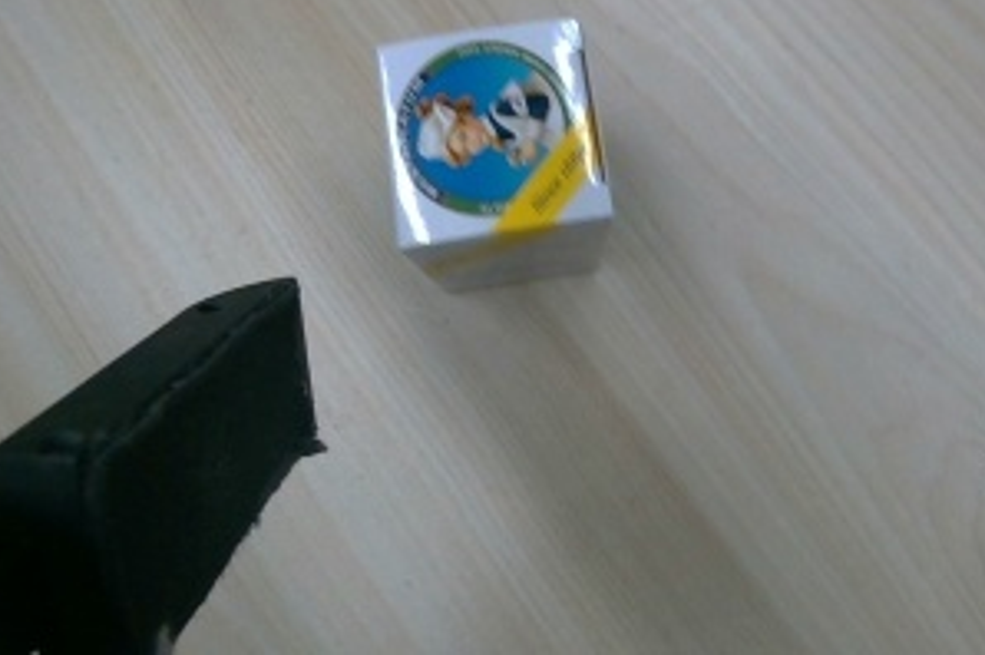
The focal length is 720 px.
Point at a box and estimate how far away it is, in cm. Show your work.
Location: (504, 210)
Endpoints: (394, 170), (600, 141)
Apparent size = √((600 − 394)² + (170 − 141)²) = 208 px
Actual size ≈ 4.3 cm
Distance = focal length × actual size / apparent size = 720 × 4.3 / 208 = 14.9 cm
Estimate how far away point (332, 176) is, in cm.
21.0
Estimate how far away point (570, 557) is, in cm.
19.2
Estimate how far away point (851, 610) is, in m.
0.193
